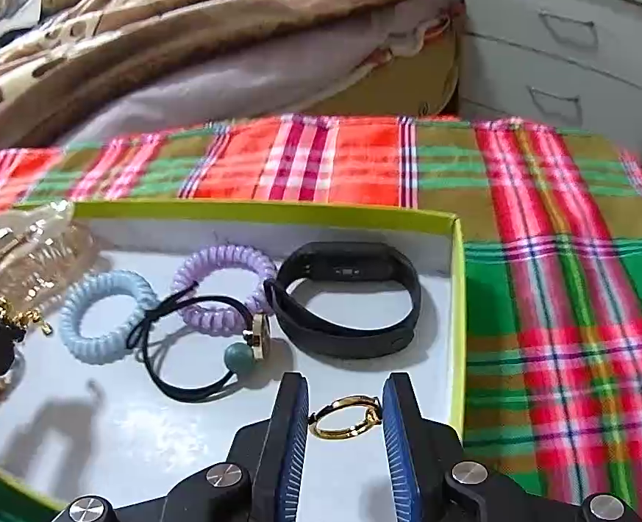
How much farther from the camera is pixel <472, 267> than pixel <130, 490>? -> 6.4 cm
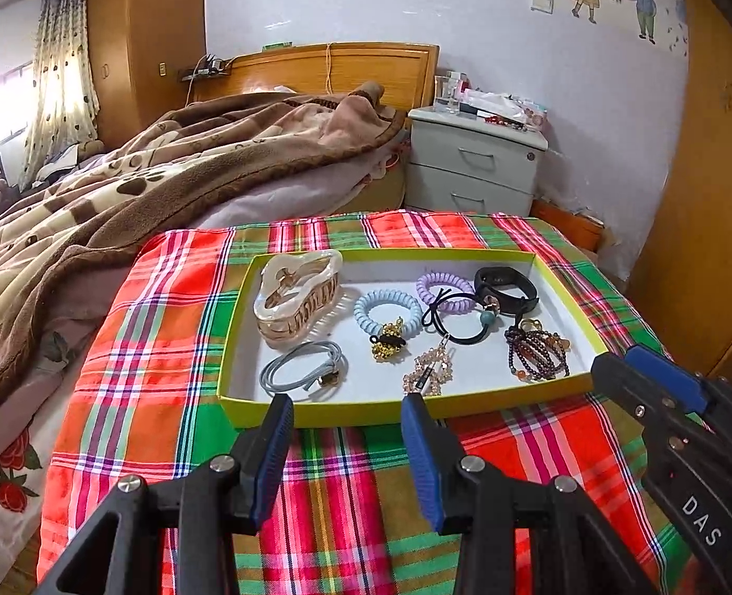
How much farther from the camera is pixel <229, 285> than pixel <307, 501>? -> 14.0 cm
